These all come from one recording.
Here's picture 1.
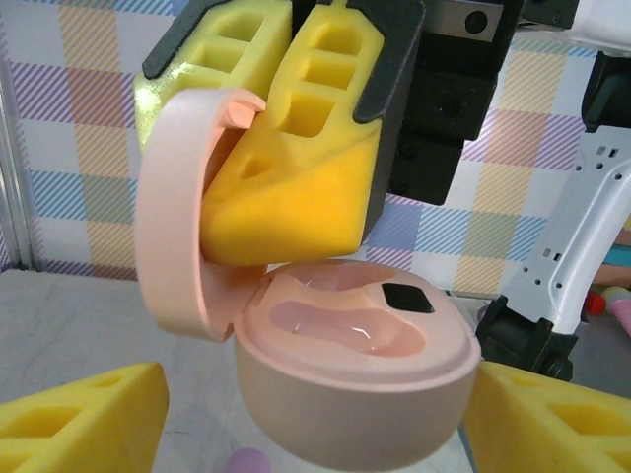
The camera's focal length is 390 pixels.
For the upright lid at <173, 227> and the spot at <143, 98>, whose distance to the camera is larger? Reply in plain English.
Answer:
Between the upright lid at <173, 227> and the spot at <143, 98>, the more distant from the lens is the spot at <143, 98>.
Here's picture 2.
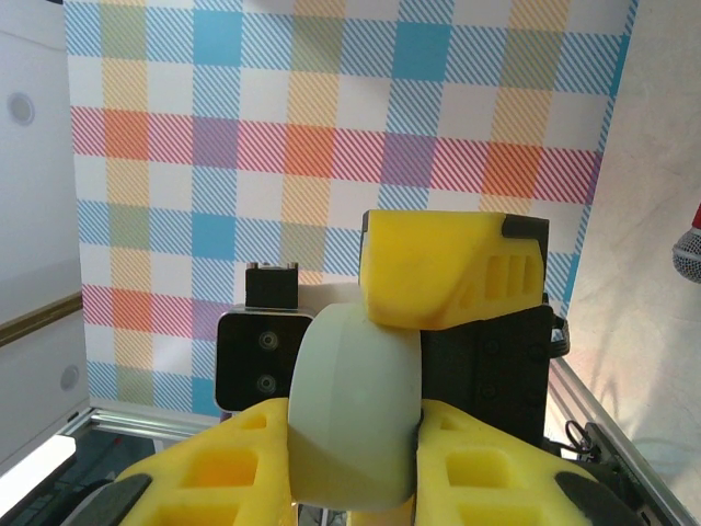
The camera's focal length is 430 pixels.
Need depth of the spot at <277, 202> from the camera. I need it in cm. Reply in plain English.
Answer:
The spot at <277, 202> sits 79.5 cm from the camera.
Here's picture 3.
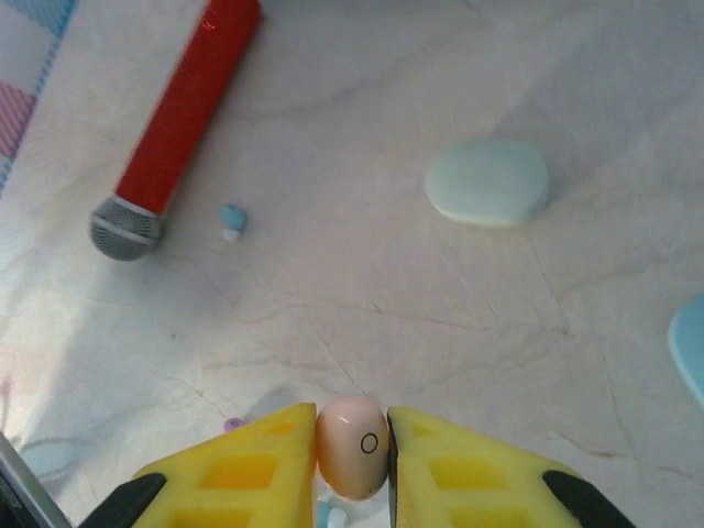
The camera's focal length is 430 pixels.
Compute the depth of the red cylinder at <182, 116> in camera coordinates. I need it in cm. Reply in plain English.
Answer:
The depth of the red cylinder at <182, 116> is 33.1 cm.
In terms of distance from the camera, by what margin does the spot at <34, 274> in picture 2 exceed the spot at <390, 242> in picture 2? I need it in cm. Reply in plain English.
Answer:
Along the optical axis, the spot at <34, 274> in picture 2 is offset behind the spot at <390, 242> in picture 2 by 197.6 cm.
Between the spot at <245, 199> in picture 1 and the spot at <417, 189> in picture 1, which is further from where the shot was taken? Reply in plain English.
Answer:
Between the spot at <417, 189> in picture 1 and the spot at <245, 199> in picture 1, the more distant from the lens is the spot at <417, 189> in picture 1.
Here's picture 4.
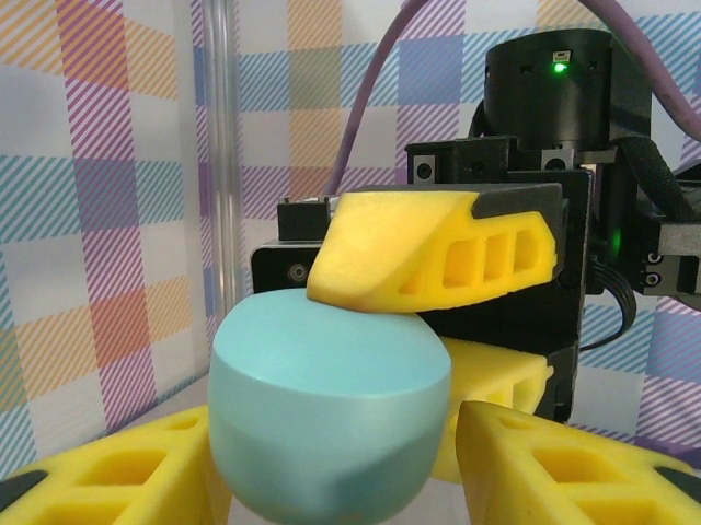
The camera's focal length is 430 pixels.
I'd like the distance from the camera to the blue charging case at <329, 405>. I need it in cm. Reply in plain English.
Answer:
The camera is separated from the blue charging case at <329, 405> by 5.6 cm.
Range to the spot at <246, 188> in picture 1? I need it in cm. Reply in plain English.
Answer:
Looking through the camera, the spot at <246, 188> in picture 1 is about 6.8 cm away.
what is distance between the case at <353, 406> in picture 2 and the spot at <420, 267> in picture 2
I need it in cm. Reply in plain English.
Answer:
Going straight from the case at <353, 406> in picture 2 to the spot at <420, 267> in picture 2 covers 3.2 cm.
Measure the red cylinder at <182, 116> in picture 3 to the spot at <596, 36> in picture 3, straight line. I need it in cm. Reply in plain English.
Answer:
The red cylinder at <182, 116> in picture 3 and the spot at <596, 36> in picture 3 are 27.9 cm apart.
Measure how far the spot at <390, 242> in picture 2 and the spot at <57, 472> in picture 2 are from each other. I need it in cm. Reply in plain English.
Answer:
The spot at <57, 472> in picture 2 lies at a distance from the spot at <390, 242> in picture 2 of about 93.5 cm.
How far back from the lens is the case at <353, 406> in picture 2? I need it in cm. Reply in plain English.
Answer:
The range from the camera to the case at <353, 406> in picture 2 is 8.2 cm.
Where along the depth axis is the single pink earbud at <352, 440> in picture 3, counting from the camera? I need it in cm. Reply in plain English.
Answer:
The image puts the single pink earbud at <352, 440> in picture 3 at a depth of 8.3 cm.
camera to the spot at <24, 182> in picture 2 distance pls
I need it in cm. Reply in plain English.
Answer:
The depth of the spot at <24, 182> in picture 2 is 194.7 cm.
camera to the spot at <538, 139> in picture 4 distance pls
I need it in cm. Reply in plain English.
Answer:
In camera coordinates, the spot at <538, 139> in picture 4 has a depth of 19.1 cm.
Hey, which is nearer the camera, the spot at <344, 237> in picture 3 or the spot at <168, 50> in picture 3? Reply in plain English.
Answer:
Comparing how far the spot at <344, 237> in picture 3 and the spot at <168, 50> in picture 3 are from the camera, the nearer is the spot at <344, 237> in picture 3.
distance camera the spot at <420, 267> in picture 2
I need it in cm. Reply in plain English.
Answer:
The estimated depth of the spot at <420, 267> in picture 2 from the camera is 9.3 cm.
